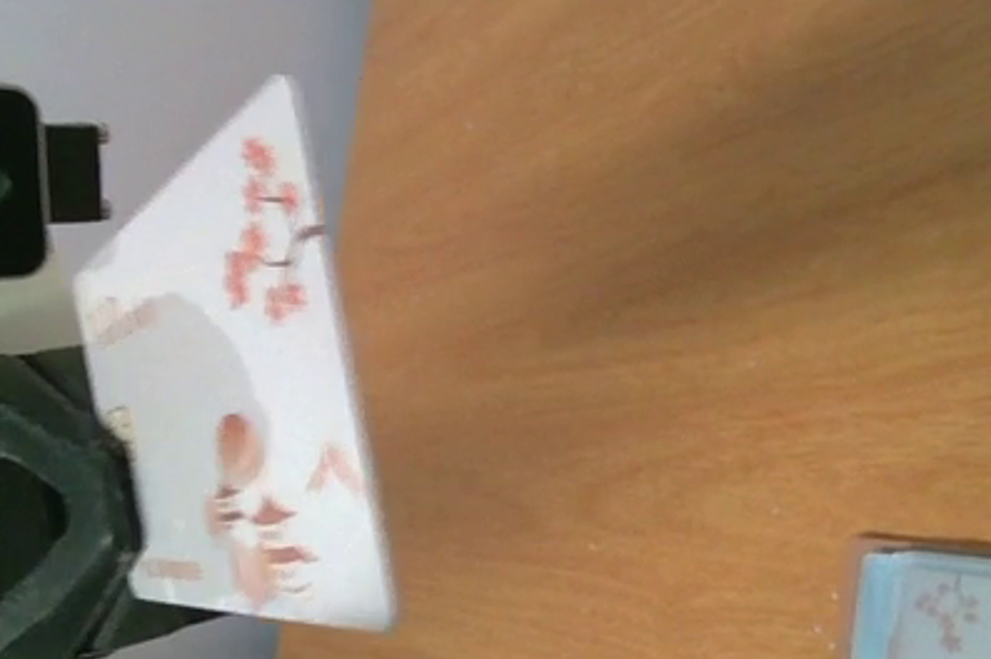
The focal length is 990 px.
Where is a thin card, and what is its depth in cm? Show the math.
Pixel: (213, 318)
Edge pixels: (183, 167), (268, 616)
Size in the image = √((268 − 183)² + (616 − 167)²) = 457 px
Physical size ≈ 5.3 cm
Depth = focal length × physical size ÷ size in the image = 990 × 5.3 ÷ 457 = 11.5 cm
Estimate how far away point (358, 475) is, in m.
0.09
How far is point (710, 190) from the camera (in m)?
0.42
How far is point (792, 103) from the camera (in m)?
0.39
